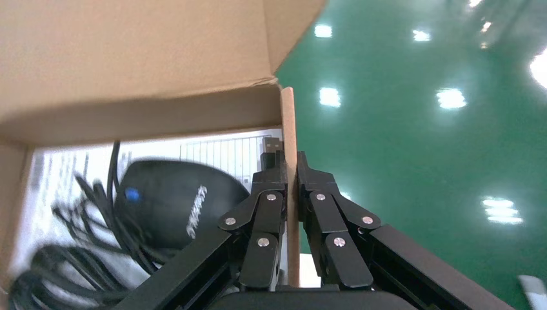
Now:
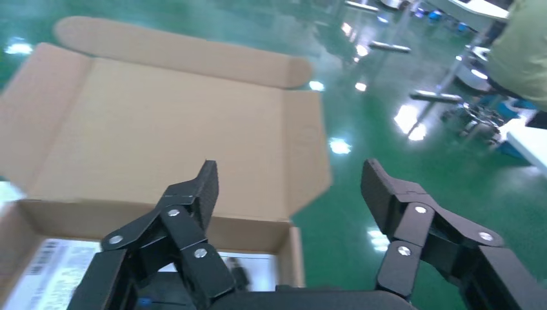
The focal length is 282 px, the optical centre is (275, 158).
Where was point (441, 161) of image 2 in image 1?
out of view
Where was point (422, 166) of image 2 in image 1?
out of view
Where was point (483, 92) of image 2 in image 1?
out of view
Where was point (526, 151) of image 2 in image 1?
out of view
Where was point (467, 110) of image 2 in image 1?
out of view
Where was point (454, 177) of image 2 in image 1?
out of view
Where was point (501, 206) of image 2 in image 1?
out of view
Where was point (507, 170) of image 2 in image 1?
out of view
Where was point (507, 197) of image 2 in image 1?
out of view
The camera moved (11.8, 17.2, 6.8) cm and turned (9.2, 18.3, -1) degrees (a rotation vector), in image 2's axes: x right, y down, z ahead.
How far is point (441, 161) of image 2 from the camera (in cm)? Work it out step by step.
In image 1: out of view, so can't triangulate
Depth by eye: about 153.1 cm
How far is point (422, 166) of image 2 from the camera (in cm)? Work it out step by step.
In image 1: out of view, so can't triangulate
Depth by eye: about 146.7 cm
